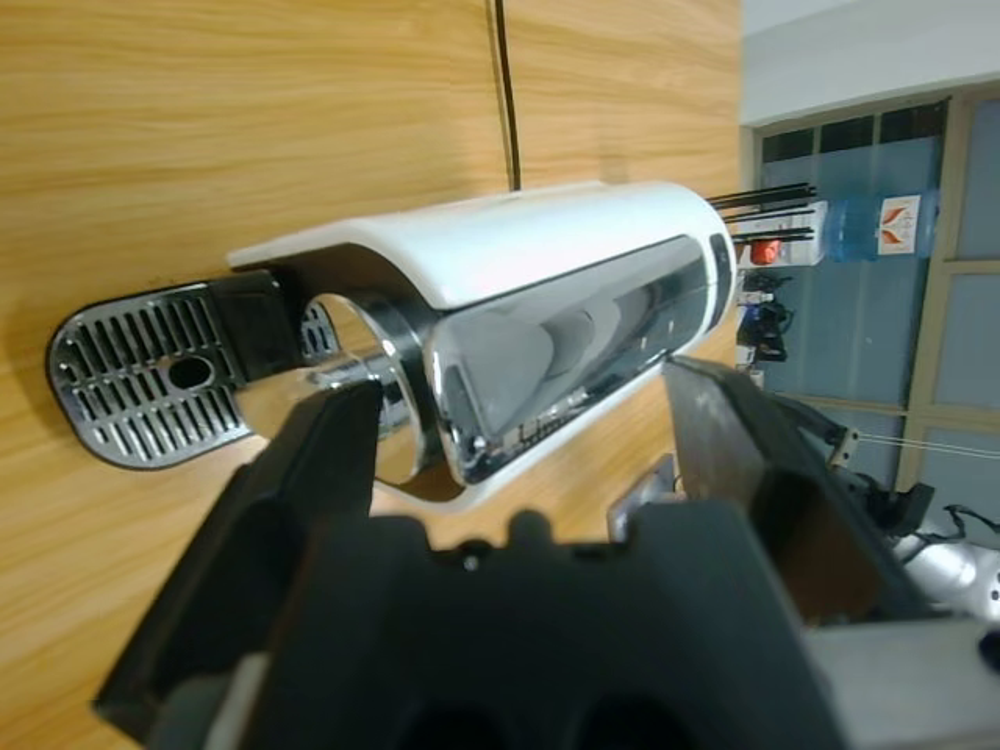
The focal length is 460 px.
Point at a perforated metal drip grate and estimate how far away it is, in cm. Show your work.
Location: (144, 375)
Edge pixels: (116, 302), (178, 462)
Apparent size = sqrt((178 - 116)^2 + (462 - 302)^2) = 172 px
Physical size ≈ 8.1 cm
Distance from the camera = focal length * physical size / apparent size = 460 * 8.1 / 172 = 21.7 cm
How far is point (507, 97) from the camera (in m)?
0.393
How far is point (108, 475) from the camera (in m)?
0.235
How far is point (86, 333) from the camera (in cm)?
20.3
